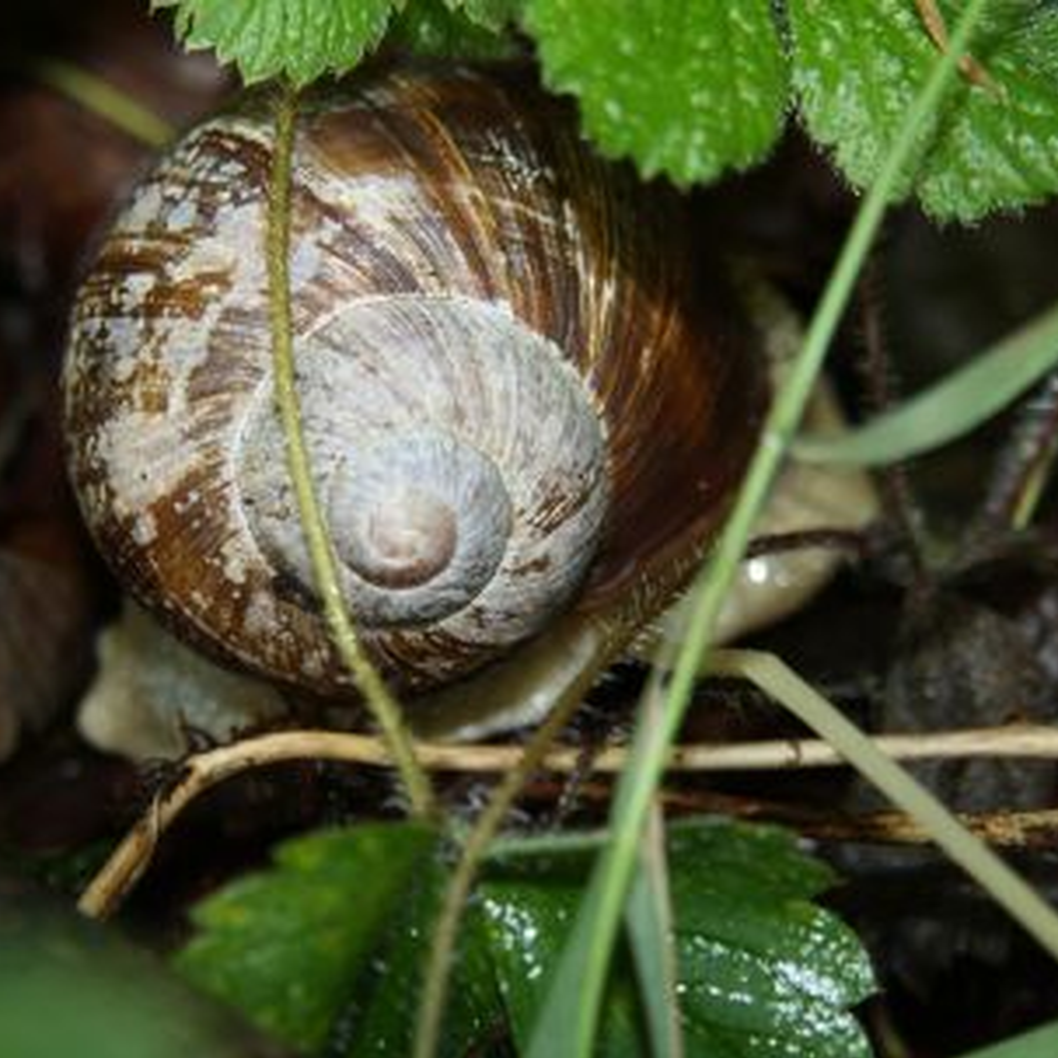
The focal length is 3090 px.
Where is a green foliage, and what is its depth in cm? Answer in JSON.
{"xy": [515, 934], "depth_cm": 15.8}
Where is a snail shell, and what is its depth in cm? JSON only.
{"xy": [413, 378], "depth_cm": 17.5}
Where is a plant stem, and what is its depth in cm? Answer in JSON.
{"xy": [309, 476], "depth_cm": 16.4}
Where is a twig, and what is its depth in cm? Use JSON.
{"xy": [679, 759], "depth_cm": 16.6}
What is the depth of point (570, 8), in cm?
15.3
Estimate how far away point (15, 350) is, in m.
0.22
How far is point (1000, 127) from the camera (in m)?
0.16
